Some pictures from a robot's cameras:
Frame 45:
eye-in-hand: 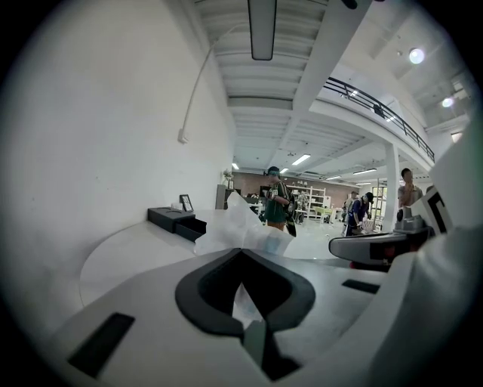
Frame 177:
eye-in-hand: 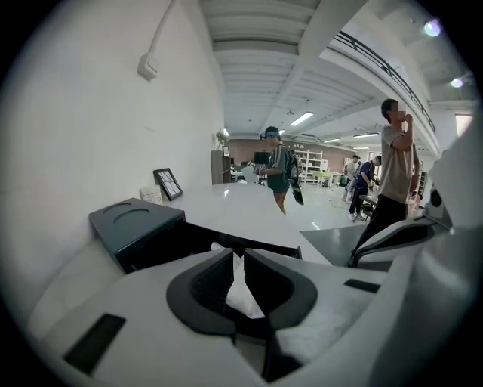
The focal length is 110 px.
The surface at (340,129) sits 318.9 cm from the camera.
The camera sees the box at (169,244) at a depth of 18.6 cm.
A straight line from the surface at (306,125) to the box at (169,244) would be 502.9 cm long.
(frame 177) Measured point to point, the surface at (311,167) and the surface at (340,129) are 191.0 cm apart.
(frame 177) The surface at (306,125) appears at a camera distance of 358.3 cm.
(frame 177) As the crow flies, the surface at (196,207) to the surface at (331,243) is 176.9 cm.
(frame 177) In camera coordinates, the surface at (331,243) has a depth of 125.7 cm.
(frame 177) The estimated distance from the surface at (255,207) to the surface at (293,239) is 21.2 cm.
